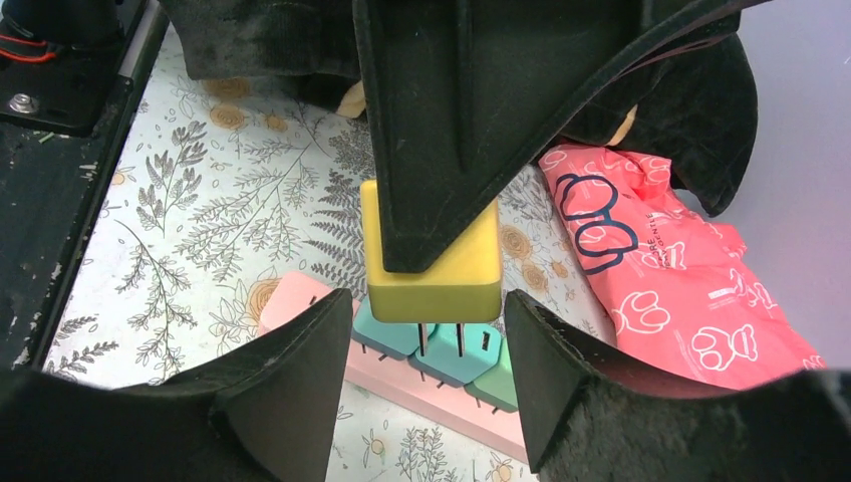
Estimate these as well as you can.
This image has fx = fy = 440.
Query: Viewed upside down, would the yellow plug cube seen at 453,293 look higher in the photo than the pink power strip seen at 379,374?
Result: no
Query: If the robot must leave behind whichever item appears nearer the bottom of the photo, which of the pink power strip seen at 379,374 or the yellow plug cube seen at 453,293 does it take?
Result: the yellow plug cube
